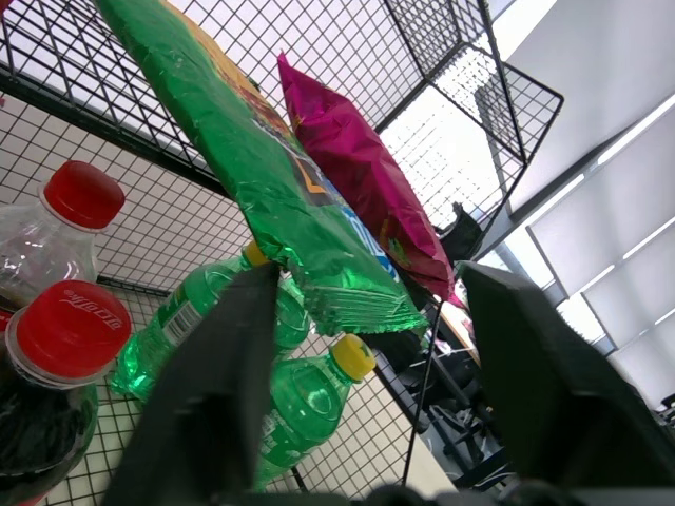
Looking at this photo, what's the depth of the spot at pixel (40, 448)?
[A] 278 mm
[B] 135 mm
[B] 135 mm
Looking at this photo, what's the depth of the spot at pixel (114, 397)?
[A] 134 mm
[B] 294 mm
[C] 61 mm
[B] 294 mm
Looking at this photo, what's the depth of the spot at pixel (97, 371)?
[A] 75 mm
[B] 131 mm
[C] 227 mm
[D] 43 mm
[B] 131 mm
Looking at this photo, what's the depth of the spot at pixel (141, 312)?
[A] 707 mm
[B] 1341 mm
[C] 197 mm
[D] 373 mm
[D] 373 mm
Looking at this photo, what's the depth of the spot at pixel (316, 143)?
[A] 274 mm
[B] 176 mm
[A] 274 mm
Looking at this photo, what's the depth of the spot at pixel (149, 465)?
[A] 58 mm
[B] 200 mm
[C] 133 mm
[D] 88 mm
[A] 58 mm
